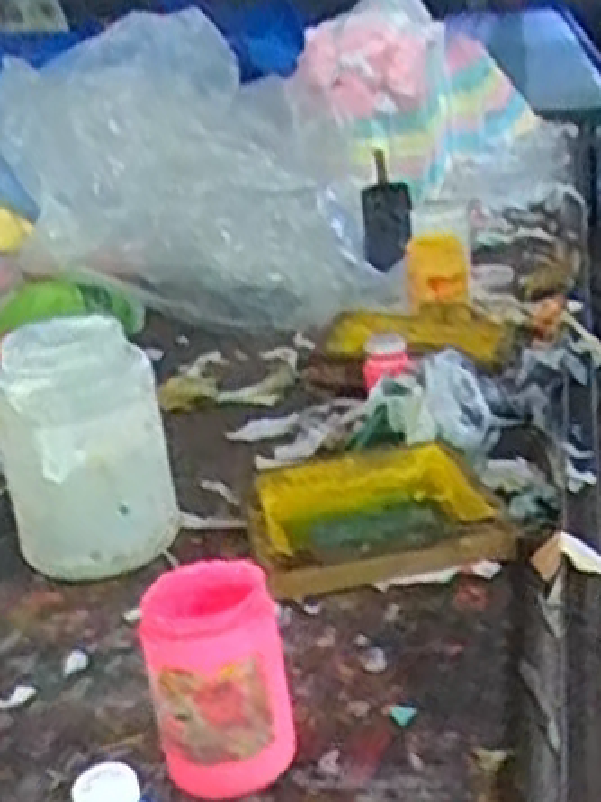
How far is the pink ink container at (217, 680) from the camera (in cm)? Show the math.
Endpoints: (199, 561), (246, 796)
Physical span ~ 17.3 cm
Apparent span = sqrt((246 - 199)**2 + (796 - 561)**2) = 240 px
Focal length ~ 1190 px
Depth = focal length * physical span / apparent span = 1190 * 17.3 / 240 = 85.8 cm
